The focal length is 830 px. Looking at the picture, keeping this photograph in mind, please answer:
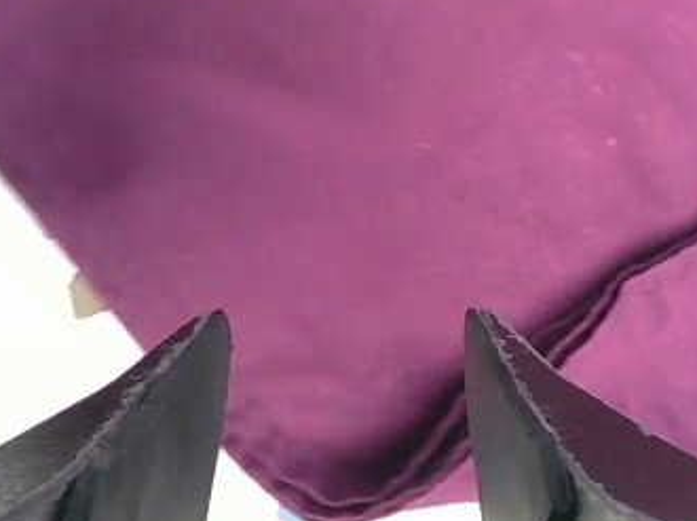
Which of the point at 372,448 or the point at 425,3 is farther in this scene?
the point at 372,448

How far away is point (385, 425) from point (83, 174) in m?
0.116

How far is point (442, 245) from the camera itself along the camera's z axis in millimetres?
216

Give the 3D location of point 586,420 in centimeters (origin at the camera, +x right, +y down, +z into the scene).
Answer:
(2.7, 1.8, 9.5)

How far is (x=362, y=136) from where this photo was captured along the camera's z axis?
191 millimetres

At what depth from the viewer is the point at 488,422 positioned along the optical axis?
0.373 feet

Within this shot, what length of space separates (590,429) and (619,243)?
0.510 feet

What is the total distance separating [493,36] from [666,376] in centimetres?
14.0

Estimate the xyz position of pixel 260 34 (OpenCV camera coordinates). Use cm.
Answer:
(-1.8, -4.7, 17.0)

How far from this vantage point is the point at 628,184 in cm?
22.5

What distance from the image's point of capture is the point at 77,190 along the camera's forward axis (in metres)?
0.177

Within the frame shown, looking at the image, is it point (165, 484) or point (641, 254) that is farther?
point (641, 254)

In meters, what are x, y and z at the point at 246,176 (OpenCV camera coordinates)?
(-0.023, -0.019, 0.187)

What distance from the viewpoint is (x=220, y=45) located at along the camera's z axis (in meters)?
0.169

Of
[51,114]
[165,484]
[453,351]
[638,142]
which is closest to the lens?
[165,484]

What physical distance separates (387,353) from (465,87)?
0.260 feet

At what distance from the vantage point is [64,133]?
16.9 centimetres

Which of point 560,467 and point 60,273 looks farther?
point 60,273

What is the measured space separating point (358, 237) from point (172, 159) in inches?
2.02

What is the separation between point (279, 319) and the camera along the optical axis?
0.213 meters

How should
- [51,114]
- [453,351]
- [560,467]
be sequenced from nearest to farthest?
[560,467] < [51,114] < [453,351]

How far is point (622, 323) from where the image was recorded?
0.246 meters

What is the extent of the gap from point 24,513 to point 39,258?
122mm
